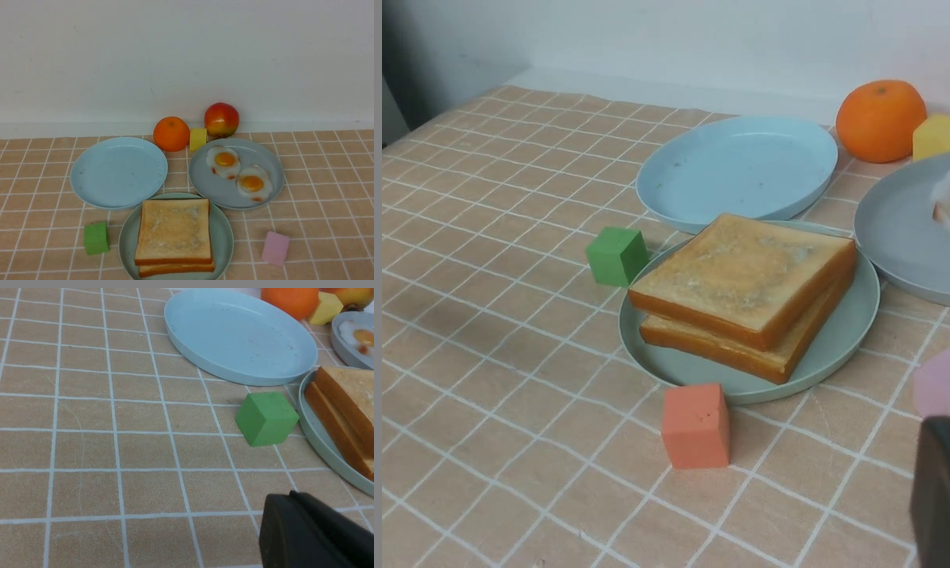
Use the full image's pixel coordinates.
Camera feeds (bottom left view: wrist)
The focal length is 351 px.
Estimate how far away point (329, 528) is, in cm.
9.5
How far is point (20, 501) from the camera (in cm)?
22.5
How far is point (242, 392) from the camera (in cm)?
35.7
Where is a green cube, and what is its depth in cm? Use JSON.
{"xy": [265, 418], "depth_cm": 28.4}
